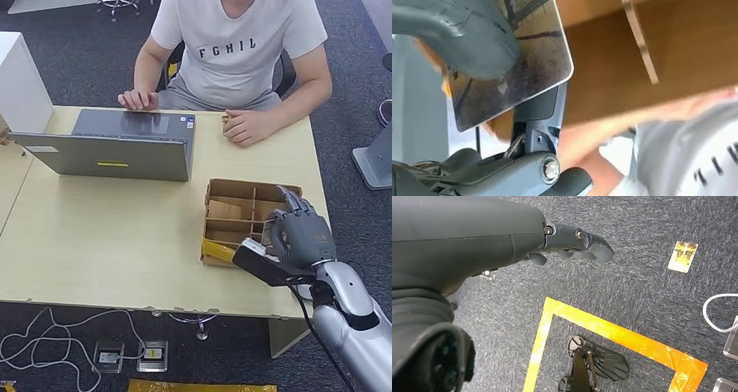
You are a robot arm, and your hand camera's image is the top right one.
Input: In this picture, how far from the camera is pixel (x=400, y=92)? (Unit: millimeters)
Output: 1239 mm from the camera.
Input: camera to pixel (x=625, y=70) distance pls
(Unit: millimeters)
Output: Approximately 240 mm.
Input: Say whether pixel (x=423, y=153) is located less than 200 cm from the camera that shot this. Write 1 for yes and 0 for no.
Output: 1
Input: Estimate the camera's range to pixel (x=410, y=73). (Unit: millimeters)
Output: Close to 1273 mm.
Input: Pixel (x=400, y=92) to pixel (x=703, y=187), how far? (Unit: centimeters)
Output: About 97.2 cm, straight-line.
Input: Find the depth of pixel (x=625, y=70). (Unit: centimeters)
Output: Looks like 24.0 cm.
